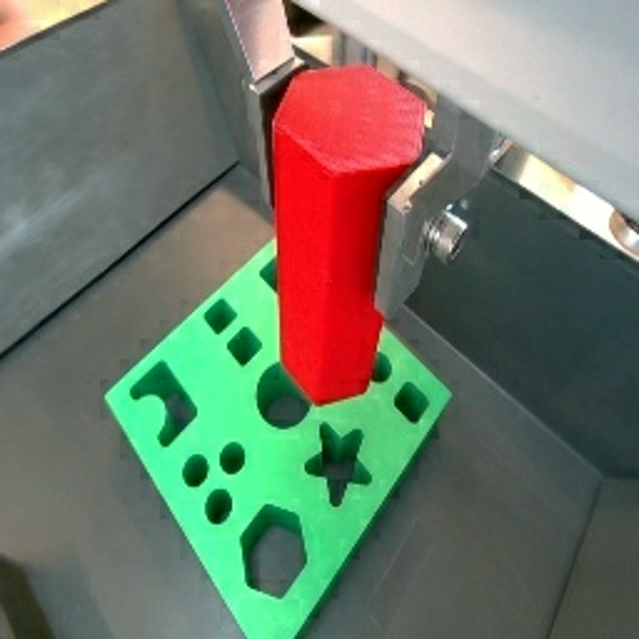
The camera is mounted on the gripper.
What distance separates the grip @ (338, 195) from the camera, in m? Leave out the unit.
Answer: 0.118
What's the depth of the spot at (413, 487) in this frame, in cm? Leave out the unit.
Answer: 37.3
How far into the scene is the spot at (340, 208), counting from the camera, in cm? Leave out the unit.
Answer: 12.1
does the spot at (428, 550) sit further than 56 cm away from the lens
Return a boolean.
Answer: False
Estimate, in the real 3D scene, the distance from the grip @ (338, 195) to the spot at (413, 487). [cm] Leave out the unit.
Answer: 30.8
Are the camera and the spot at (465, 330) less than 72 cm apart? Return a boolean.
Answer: True
